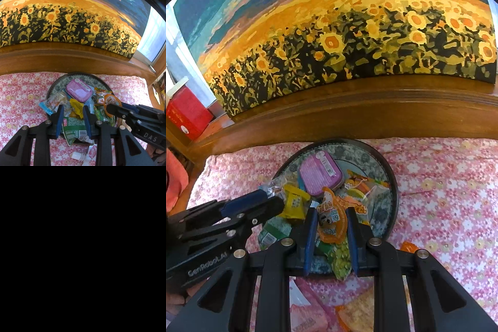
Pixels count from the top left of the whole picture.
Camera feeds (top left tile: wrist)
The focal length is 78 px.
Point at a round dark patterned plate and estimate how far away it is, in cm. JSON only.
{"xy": [55, 88], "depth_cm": 17.6}
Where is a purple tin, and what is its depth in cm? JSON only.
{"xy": [78, 90], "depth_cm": 17.6}
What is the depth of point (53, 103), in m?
0.147
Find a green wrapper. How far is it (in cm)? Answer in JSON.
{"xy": [74, 129], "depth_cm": 11.4}
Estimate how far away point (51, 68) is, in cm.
18.0
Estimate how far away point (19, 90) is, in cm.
14.8
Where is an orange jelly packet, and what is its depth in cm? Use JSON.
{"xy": [112, 100], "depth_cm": 13.6}
